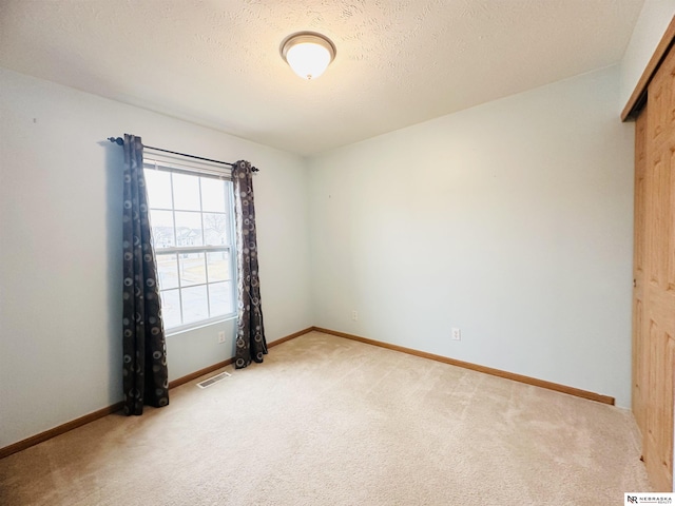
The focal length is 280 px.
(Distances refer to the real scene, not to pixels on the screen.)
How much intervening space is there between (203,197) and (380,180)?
1.92 meters

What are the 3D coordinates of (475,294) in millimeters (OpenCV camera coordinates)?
(1307, 395, 2639)

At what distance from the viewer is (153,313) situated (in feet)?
7.46

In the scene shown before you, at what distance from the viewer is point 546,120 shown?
2217mm

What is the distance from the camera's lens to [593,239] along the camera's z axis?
6.84 ft

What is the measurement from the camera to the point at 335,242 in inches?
146

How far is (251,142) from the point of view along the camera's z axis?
324 cm

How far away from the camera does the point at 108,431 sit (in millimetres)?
1960

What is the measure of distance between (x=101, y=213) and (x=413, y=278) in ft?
9.39

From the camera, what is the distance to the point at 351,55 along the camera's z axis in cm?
175

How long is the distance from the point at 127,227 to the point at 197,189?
2.62 feet

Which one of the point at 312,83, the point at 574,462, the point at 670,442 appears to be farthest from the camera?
the point at 312,83

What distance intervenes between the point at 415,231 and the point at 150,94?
262 cm

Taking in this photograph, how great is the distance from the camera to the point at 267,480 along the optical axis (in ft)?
4.99

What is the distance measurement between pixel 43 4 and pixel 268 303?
2816 mm

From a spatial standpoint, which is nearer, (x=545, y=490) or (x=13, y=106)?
(x=545, y=490)

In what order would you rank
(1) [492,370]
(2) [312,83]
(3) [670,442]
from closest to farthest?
(3) [670,442]
(2) [312,83]
(1) [492,370]

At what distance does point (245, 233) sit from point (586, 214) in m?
3.00

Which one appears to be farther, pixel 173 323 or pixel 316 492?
pixel 173 323

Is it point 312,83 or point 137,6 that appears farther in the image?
point 312,83

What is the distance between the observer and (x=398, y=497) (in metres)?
1.39

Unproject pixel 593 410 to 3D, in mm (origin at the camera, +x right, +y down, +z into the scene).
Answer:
(1831, 1129, 1990)

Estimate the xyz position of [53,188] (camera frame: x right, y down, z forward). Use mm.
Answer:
(-1984, -453, 1940)
